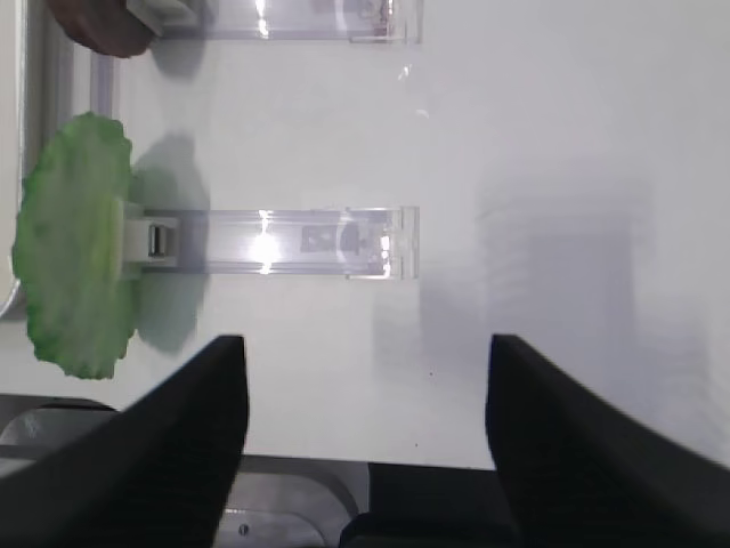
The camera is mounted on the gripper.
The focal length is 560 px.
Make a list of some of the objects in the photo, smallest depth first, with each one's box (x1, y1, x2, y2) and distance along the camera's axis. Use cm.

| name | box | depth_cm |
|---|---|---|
| green lettuce leaf | [13, 113, 137, 379] | 22.3 |
| brown food piece | [46, 0, 155, 58] | 24.4 |
| clear plastic rail | [123, 204, 419, 280] | 29.8 |
| white tray | [0, 0, 113, 319] | 30.8 |

